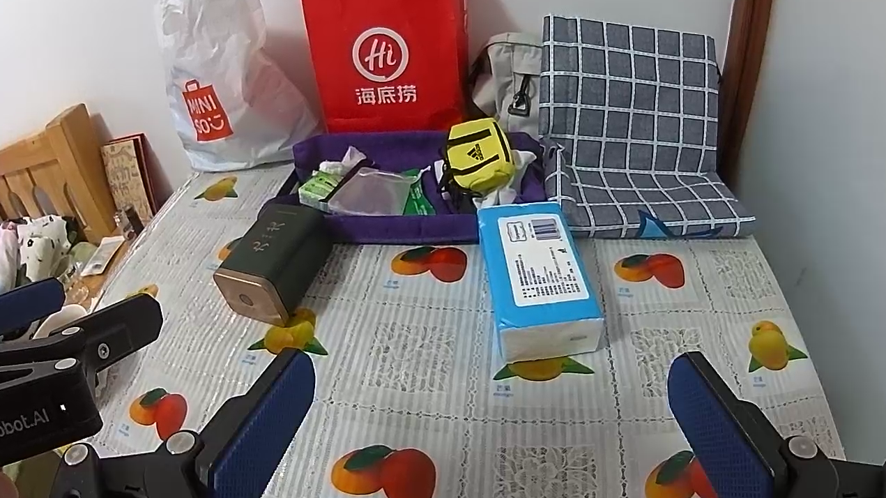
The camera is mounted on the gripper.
What's the actual width across the blue tissue pack in mm?
=> approx. 87 mm
Tell me which of the purple cloth located at (392, 151) and the blue tissue pack sits nearer to the lens.
=> the blue tissue pack
Depth estimate for the yellow pouch, please. Answer in mm.
=> approx. 526 mm
